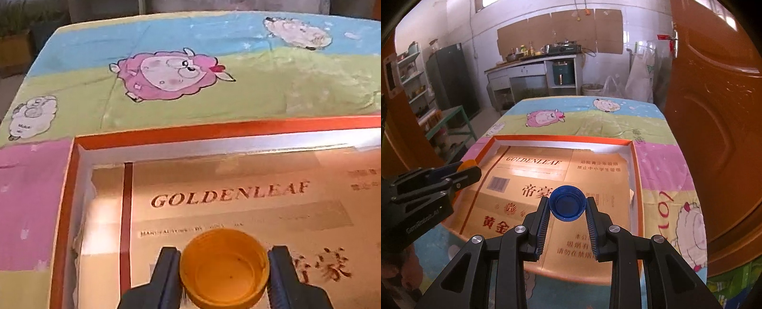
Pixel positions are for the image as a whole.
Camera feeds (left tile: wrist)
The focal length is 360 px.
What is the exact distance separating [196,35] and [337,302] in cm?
36.7

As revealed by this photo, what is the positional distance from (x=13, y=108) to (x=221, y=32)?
27.5 cm

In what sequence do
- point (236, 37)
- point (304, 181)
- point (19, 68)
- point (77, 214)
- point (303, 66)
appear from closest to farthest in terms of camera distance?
1. point (77, 214)
2. point (304, 181)
3. point (303, 66)
4. point (236, 37)
5. point (19, 68)

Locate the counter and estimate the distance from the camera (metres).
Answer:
[347,83], 0.367 metres

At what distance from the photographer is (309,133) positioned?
0.901 feet

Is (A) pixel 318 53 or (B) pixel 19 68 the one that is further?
(B) pixel 19 68

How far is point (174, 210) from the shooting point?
0.805ft

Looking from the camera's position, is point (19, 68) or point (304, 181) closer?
point (304, 181)

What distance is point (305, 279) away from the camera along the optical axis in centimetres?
19.8

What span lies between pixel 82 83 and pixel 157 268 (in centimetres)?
31.6

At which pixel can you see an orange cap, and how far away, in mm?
(224,271), 112 mm

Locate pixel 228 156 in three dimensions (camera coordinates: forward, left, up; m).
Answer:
(0.280, -0.029, -0.002)

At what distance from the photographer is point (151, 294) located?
88mm

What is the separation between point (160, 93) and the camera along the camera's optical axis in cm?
35.7

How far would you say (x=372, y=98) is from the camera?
348 mm

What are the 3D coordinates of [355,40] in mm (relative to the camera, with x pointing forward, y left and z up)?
(455, -231, 164)

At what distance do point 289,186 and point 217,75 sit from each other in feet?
0.546

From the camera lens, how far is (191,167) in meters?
0.274

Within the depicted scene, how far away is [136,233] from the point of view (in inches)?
9.14
